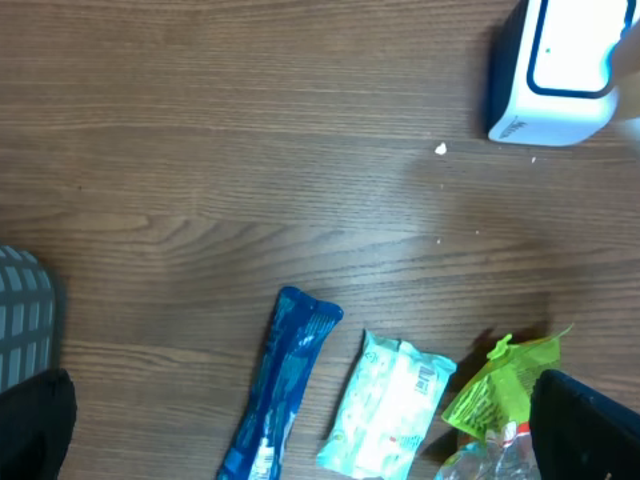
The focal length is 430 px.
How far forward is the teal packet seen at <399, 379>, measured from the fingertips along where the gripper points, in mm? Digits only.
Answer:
212
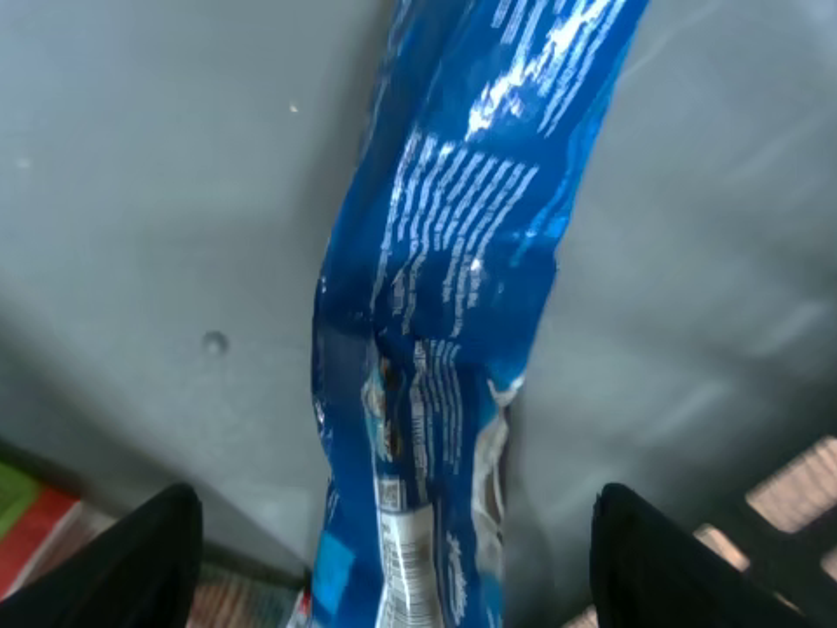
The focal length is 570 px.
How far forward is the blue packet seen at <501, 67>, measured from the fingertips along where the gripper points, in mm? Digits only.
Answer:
39
